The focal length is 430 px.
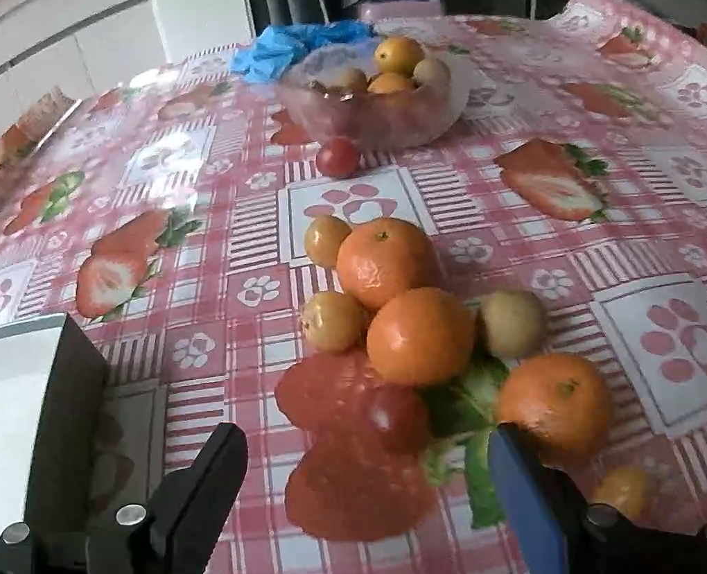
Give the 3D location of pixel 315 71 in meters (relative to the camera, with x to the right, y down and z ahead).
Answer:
(-0.028, -0.157, 0.281)

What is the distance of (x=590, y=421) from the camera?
104 mm

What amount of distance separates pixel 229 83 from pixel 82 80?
44.17 inches

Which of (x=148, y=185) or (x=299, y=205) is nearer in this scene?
(x=299, y=205)

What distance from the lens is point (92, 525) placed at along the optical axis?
0.120m

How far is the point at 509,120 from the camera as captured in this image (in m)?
0.278

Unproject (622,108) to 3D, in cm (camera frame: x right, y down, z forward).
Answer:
(23.2, -16.2, 29.8)

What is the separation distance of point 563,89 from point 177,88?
41.0 cm

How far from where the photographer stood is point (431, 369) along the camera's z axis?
0.131 meters

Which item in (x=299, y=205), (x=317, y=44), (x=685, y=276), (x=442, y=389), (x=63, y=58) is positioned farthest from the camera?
(x=63, y=58)

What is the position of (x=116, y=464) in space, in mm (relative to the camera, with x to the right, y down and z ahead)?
(-93, 67, 137)

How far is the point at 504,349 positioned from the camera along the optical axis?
0.449 ft

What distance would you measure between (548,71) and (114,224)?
40.8cm

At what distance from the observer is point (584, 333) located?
0.154 metres

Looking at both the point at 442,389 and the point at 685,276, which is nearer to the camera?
the point at 442,389

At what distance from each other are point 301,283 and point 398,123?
11.7 cm

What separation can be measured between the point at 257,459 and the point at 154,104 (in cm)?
42.1

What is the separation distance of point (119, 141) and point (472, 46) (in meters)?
0.385

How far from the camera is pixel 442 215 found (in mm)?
213

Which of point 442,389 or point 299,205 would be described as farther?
point 299,205

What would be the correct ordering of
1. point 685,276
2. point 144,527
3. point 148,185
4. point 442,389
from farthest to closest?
1. point 148,185
2. point 685,276
3. point 442,389
4. point 144,527

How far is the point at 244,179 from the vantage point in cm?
25.9

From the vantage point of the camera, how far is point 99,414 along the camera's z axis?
0.153 meters
